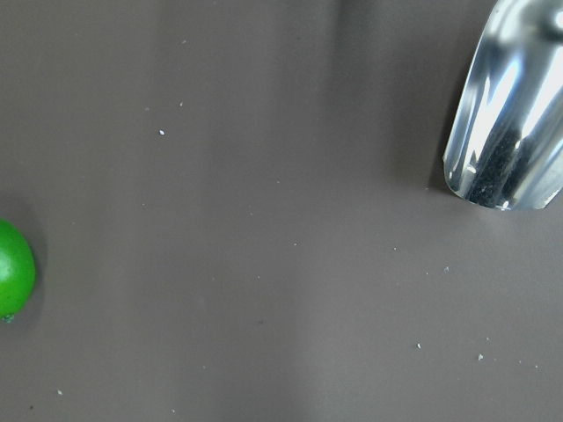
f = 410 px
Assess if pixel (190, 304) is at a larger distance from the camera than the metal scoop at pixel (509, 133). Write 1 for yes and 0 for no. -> 1
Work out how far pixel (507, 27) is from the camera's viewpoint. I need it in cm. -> Approximately 23.9 cm
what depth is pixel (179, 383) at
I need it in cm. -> Approximately 28.7 cm
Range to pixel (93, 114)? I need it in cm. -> Approximately 28.5 cm
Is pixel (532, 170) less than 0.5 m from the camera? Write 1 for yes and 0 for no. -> 1
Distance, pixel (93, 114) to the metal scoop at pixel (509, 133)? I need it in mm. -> Approximately 273 mm
